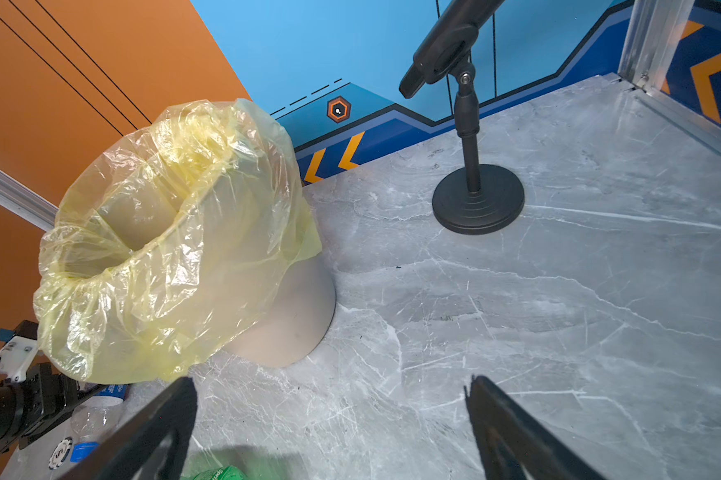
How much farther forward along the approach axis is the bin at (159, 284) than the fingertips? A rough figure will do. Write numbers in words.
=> Eighty-nine millimetres
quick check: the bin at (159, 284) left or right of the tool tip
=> Left
